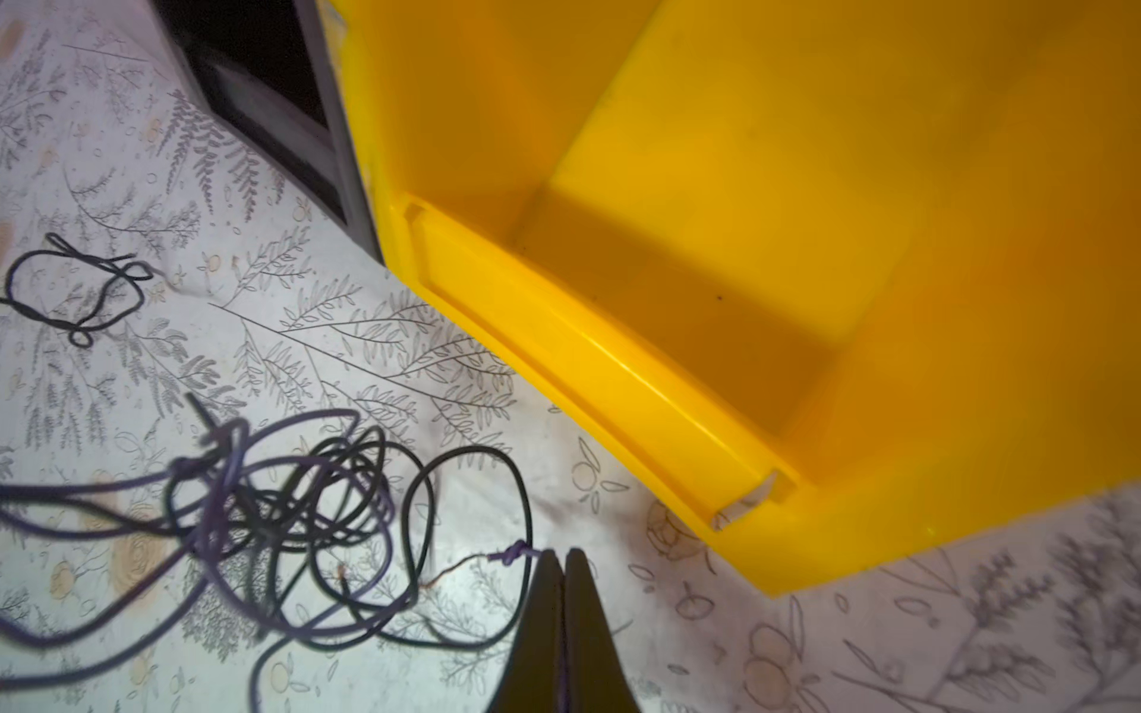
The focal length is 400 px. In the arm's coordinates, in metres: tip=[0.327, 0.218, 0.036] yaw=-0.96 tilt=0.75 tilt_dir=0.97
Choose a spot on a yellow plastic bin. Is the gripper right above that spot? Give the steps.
Yellow plastic bin: at (782, 226)
Spot straight below the gripper: (590, 553)
Error right in the image: about 0.057 m
Error up in the image: about 0.085 m
Image right, in the arm's axes = (cos(yaw), sin(yaw)) = (cos(-0.96), sin(-0.96)) = (0.574, -0.819)
Image up, in the arm's axes = (-sin(yaw), cos(yaw)) = (0.819, 0.574)
Move = error right * image right + error up * image up = 0.057 * (0.574, -0.819) + 0.085 * (0.819, 0.574) = (0.102, 0.002) m
Goal = tip + move = (0.327, 0.218) + (0.102, 0.002) = (0.429, 0.220) m
Length of the move = sqrt(0.102^2 + 0.002^2) = 0.102 m
Lined up (within 0.02 m)? 0.102 >= 0.02, so no
